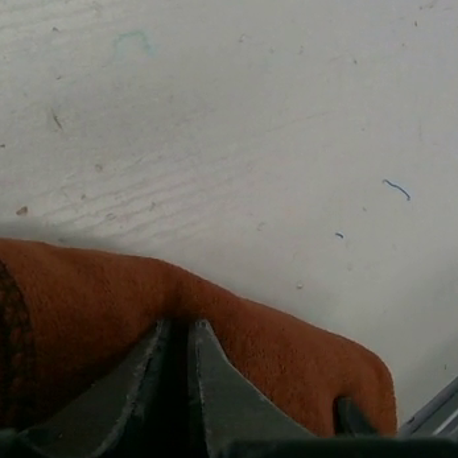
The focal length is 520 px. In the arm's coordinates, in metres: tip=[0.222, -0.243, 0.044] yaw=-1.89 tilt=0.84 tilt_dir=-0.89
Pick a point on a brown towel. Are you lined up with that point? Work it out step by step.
Brown towel: pixel (17, 322)
Spot straight below the gripper: (180, 326)
Error right in the picture ≈ -0.047 m
Error up in the picture ≈ 0.011 m
Picture right, in the arm's axes = (cos(yaw), sin(yaw)) = (cos(-1.89), sin(-1.89)) = (-0.314, -0.949)
Picture up, in the arm's axes = (-sin(yaw), cos(yaw)) = (0.949, -0.314)
Move = error right × picture right + error up × picture up = -0.047 × (-0.314, -0.949) + 0.011 × (0.949, -0.314) = (0.025, 0.041) m
Target = tip + move = (0.222, -0.243) + (0.025, 0.041) = (0.247, -0.202) m
Length of the move = √(0.025² + 0.041²) = 0.048 m
Lined up (within 0.02 m)? 0.048 ≥ 0.02, so no
